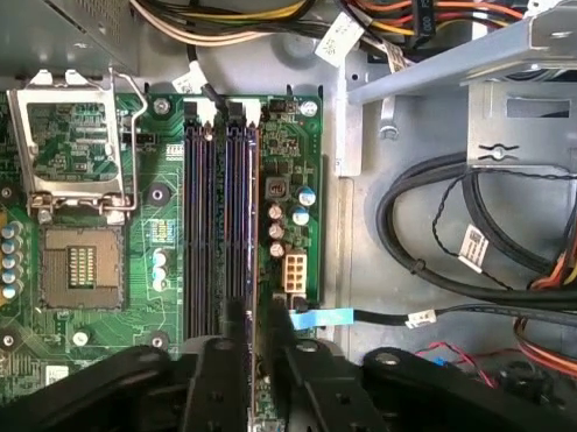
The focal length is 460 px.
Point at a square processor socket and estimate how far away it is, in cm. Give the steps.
Location: (82, 259)
Edges: (42, 268), (122, 268)
Size in the image = 122 - 42 = 80 px
Physical size ≈ 4.0 cm
Distance = focal length × physical size / size in the image = 460 × 4.0 / 80 = 23.0 cm
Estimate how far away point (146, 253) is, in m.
0.230
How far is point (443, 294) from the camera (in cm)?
24.8
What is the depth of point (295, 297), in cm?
22.0
